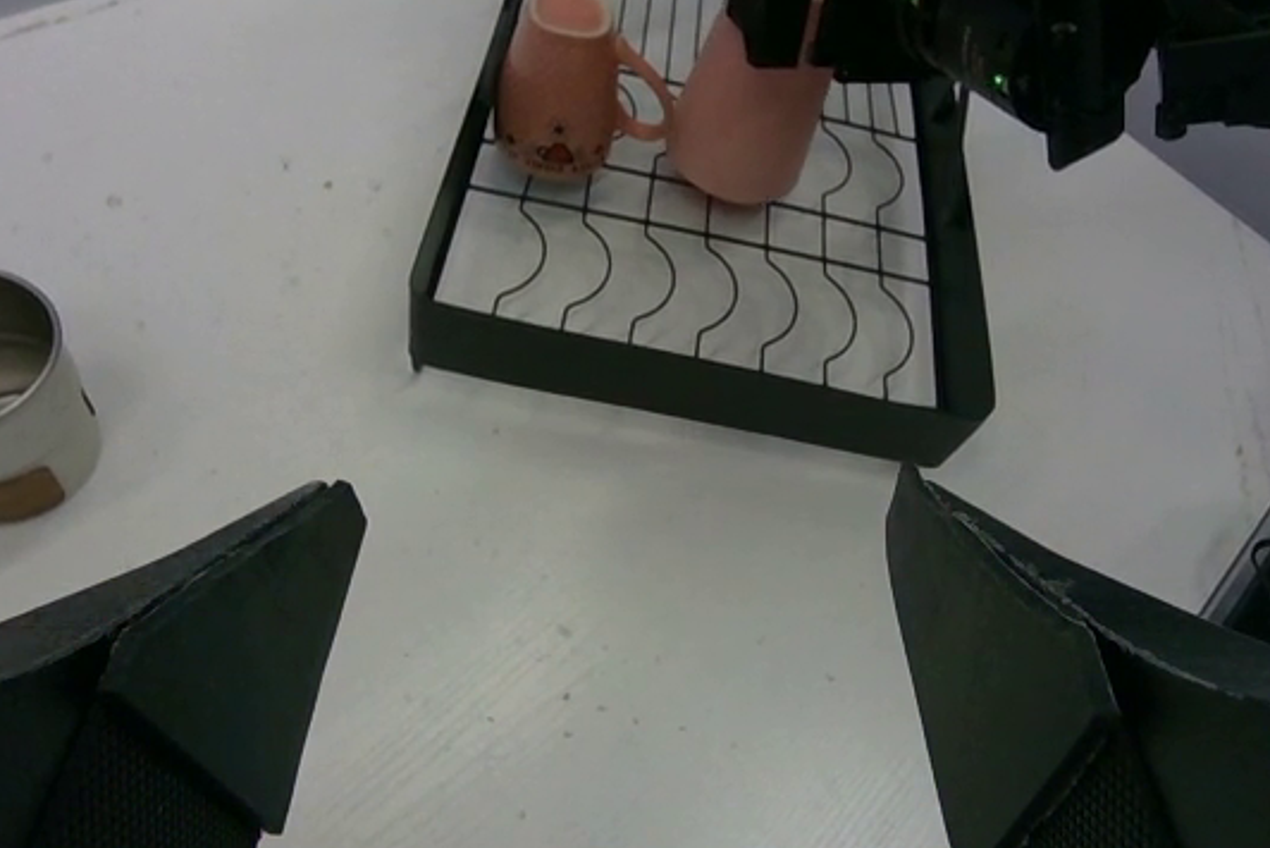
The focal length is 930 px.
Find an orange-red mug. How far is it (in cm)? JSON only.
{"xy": [559, 113], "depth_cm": 49.0}
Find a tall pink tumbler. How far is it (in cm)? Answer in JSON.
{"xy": [746, 123], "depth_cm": 50.0}
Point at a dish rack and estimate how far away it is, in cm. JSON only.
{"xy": [820, 316], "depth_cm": 52.9}
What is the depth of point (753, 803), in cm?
39.4
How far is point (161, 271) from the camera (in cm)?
47.0
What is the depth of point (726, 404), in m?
0.45
